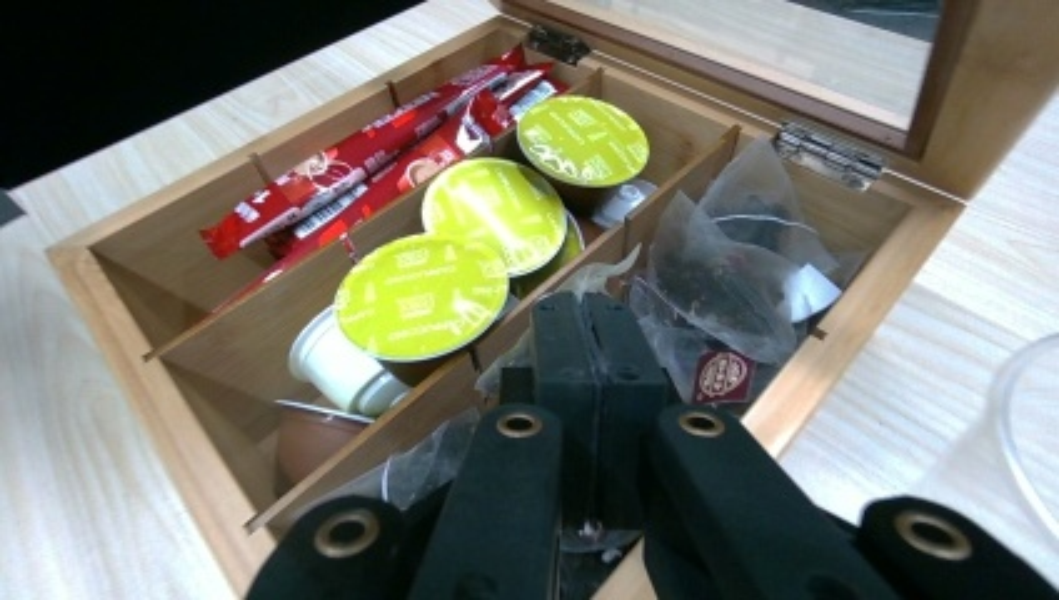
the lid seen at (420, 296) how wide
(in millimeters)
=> Something like 52 mm.
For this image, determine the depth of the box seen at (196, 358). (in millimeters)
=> It's roughly 172 mm from the lens.
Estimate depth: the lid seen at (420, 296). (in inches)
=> Approximately 6.3 in.
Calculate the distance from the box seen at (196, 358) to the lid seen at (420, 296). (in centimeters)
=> Estimated: 7.8 cm.
